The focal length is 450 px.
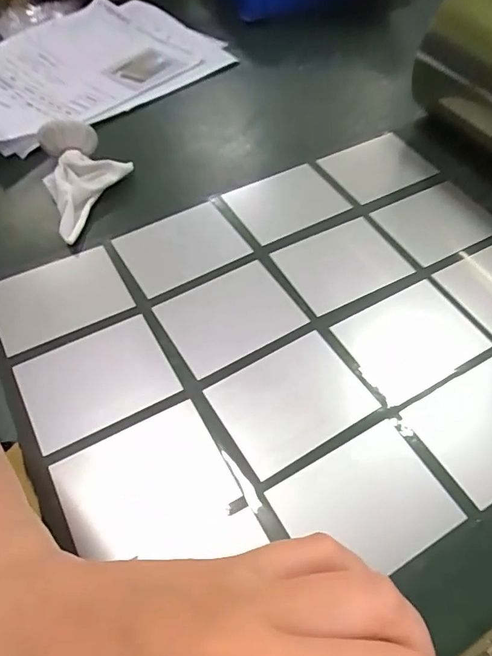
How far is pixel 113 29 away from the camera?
67.6cm

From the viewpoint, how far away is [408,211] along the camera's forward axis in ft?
1.426

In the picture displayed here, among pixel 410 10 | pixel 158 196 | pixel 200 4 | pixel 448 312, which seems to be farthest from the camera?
pixel 200 4

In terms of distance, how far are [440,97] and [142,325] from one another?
391mm

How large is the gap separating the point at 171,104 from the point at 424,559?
0.548 m

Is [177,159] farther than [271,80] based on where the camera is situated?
No

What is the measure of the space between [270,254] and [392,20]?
1.682 ft

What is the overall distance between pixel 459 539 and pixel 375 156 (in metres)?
0.384

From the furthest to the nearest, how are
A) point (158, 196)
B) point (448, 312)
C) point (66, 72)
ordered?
point (66, 72), point (158, 196), point (448, 312)

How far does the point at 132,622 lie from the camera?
0.110 m

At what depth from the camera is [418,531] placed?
0.826 ft

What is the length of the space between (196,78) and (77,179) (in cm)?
25.5

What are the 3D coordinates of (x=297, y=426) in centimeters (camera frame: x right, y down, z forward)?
(3.7, 7.0, 30.8)

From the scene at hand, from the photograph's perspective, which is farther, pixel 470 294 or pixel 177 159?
pixel 177 159

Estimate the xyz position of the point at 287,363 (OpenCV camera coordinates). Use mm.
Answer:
(32, 28, 333)

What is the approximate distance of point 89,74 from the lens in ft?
1.988

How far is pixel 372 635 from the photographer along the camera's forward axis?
0.106 m

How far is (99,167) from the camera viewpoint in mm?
458

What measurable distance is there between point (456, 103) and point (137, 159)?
1.105 feet

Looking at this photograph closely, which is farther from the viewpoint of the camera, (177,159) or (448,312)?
(177,159)

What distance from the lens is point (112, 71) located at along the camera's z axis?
0.608 metres

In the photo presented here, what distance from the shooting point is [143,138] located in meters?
0.545

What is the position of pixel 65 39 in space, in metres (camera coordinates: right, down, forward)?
(-0.228, -0.366, 0.651)
